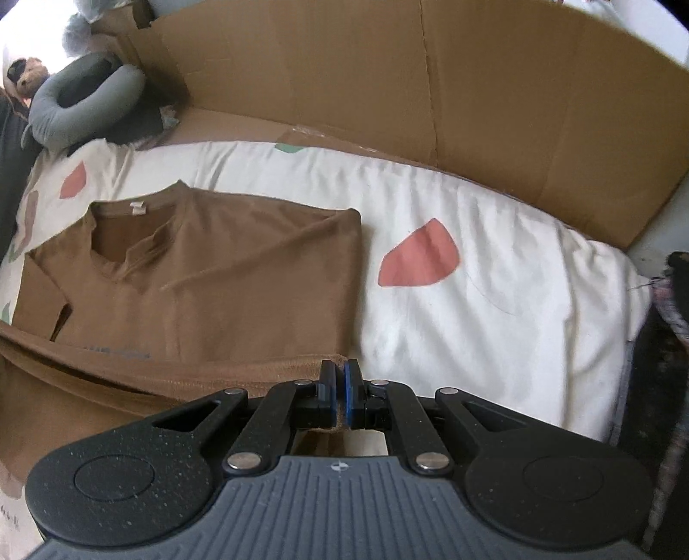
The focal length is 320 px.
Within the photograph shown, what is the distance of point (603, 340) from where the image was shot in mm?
190

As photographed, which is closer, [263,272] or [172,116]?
[263,272]

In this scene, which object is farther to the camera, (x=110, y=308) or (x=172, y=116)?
(x=172, y=116)

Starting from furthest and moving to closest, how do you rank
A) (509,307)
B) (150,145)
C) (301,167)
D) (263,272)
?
1. (150,145)
2. (301,167)
3. (263,272)
4. (509,307)

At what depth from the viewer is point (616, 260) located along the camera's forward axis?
215 millimetres

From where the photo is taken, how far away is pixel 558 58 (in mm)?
134

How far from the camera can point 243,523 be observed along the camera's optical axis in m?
0.039

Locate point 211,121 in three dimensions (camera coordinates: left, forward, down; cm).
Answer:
(23.4, 47.4, -30.5)

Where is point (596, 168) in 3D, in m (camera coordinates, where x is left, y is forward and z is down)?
(-0.207, 0.186, -0.102)

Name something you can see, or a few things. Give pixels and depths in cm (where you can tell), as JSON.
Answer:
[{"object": "white sheet", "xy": [495, 302], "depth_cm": 23.0}, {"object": "brown shirt", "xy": [207, 276], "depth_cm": 27.8}, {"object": "grey curved pillow", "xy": [82, 108]}]

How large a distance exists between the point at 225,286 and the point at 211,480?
241 millimetres

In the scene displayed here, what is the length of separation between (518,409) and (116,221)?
1.607 feet

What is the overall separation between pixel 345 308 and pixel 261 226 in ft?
0.397

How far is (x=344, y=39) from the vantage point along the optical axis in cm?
24.7

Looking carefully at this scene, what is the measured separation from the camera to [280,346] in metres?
0.236

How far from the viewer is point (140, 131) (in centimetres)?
45.1

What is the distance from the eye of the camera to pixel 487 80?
0.634 ft

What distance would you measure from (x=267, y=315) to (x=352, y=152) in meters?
0.223
